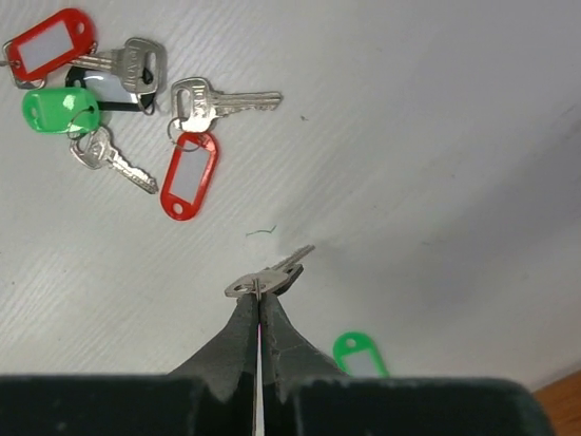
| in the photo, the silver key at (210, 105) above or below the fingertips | Above |
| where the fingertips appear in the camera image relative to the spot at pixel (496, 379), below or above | Above |
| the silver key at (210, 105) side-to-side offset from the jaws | Left: 2.4 centimetres |
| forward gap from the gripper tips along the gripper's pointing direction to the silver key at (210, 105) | 9.5 centimetres |
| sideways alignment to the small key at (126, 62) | Left: 6.4 centimetres |
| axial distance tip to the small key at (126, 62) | 11.2 centimetres |
